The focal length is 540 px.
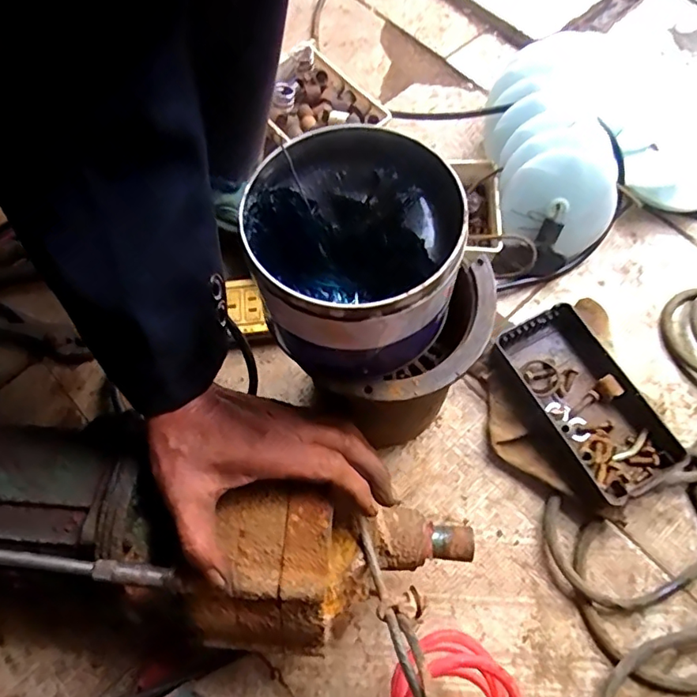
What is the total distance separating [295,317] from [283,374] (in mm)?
275

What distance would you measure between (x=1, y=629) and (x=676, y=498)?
611 mm

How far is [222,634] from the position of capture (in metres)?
0.37

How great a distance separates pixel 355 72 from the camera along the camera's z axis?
703 millimetres

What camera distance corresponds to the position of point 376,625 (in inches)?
18.41

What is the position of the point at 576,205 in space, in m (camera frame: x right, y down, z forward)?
(0.230, -0.144, 0.543)

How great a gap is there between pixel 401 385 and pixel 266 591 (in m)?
0.15

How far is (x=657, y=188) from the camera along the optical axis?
59.6 centimetres

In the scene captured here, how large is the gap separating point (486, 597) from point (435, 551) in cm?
10.6

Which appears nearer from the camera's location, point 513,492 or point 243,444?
point 243,444

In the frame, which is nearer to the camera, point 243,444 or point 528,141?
point 243,444

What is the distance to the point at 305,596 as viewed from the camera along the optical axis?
13.16 inches

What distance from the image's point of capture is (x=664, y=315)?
0.56 metres

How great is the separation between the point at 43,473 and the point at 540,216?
19.96 inches

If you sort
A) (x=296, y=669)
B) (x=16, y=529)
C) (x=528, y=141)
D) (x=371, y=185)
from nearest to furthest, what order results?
(x=371, y=185) → (x=16, y=529) → (x=296, y=669) → (x=528, y=141)

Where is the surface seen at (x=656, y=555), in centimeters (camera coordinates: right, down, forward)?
(27.3, 18.4, 47.8)

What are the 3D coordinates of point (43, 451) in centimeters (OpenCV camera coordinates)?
(-22.9, 7.7, 40.3)

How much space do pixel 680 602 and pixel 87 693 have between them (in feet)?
1.67

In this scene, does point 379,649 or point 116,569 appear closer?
point 116,569

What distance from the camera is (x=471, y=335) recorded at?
35.5 cm

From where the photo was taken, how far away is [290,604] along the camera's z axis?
34.3cm

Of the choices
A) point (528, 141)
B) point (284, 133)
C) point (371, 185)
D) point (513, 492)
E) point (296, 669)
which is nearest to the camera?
point (371, 185)

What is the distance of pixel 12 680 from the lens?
45.5 centimetres
